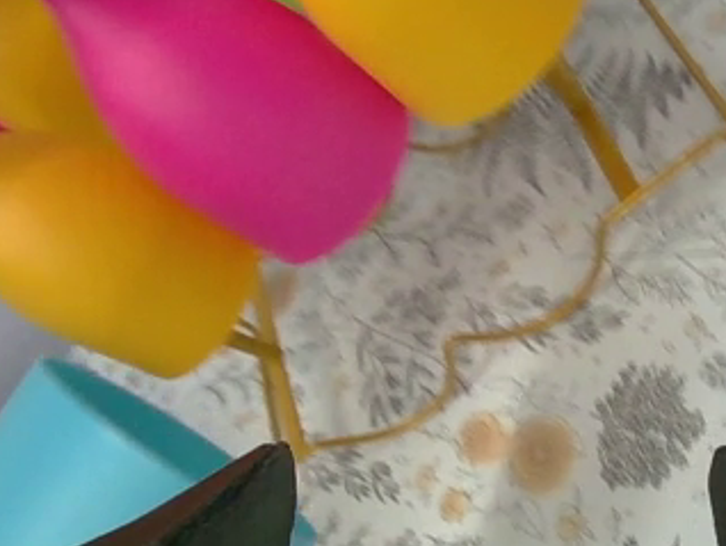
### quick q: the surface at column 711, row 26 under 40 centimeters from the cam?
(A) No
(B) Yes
(A) No

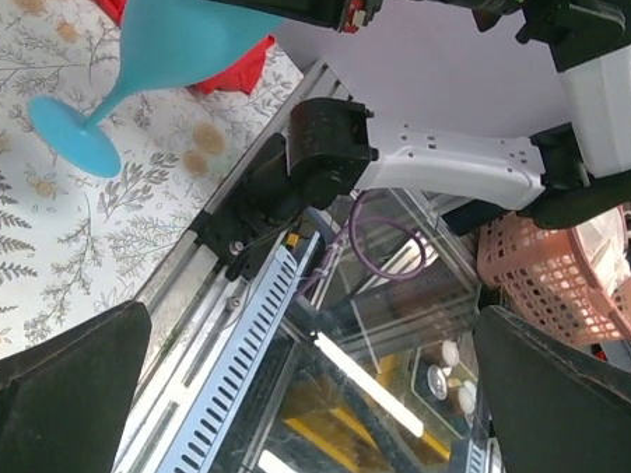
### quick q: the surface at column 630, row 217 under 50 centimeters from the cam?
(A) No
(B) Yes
(A) No

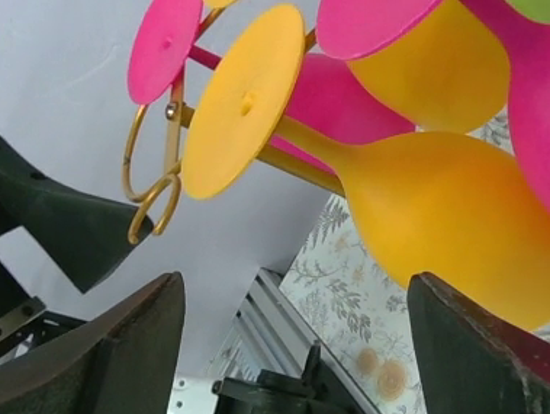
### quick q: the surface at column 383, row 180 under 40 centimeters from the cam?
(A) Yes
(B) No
(A) Yes

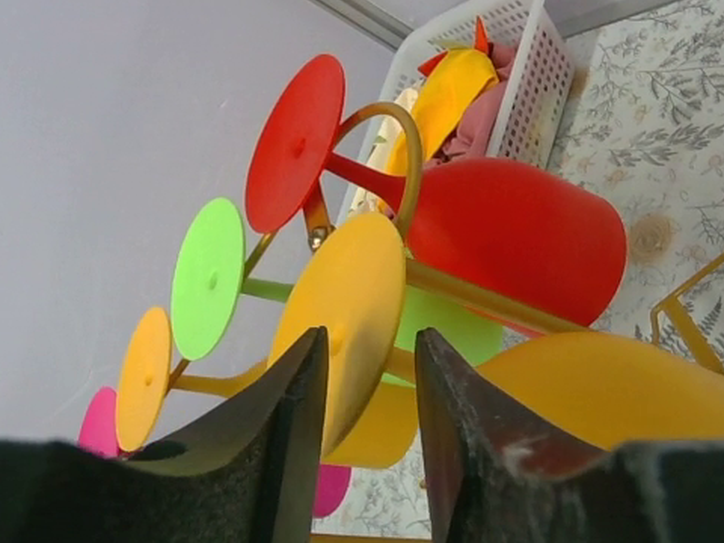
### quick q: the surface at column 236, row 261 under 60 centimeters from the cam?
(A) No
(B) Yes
(B) Yes

